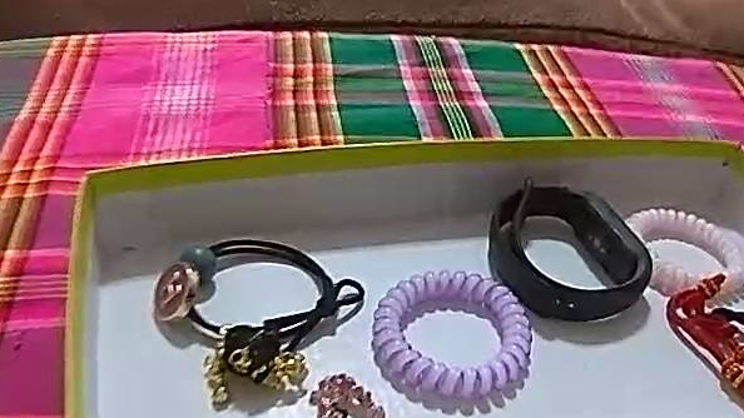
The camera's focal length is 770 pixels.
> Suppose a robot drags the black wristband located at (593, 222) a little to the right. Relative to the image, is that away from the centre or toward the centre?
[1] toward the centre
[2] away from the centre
[2] away from the centre
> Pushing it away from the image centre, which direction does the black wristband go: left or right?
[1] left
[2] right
[2] right
